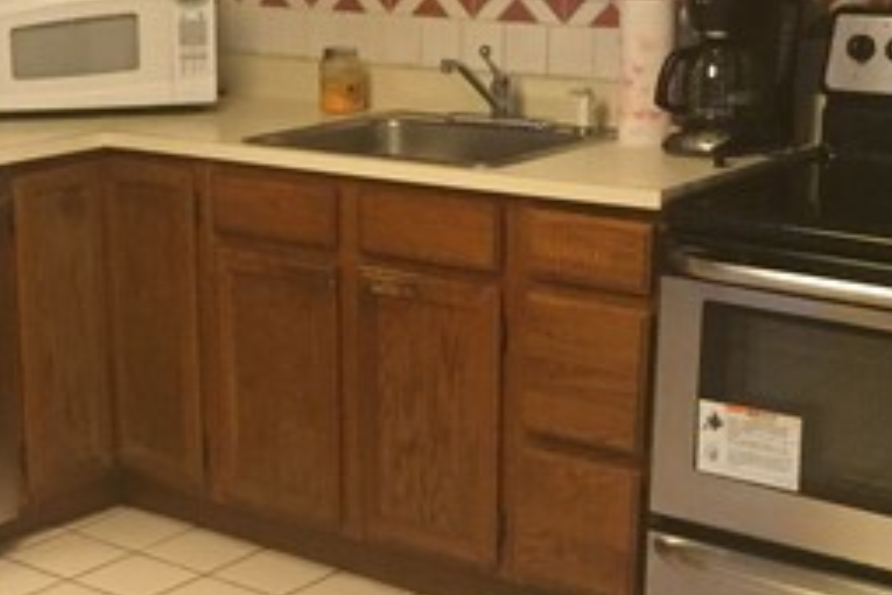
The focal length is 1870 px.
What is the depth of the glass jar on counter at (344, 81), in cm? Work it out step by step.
Edge pixels: (344, 46), (344, 116)
Real span ≈ 16.5 cm
Span in pixels = 116 - 46 = 70 px
Depth = focal length * real span / span in pixels = 1870 * 16.5 / 70 = 440.8 cm
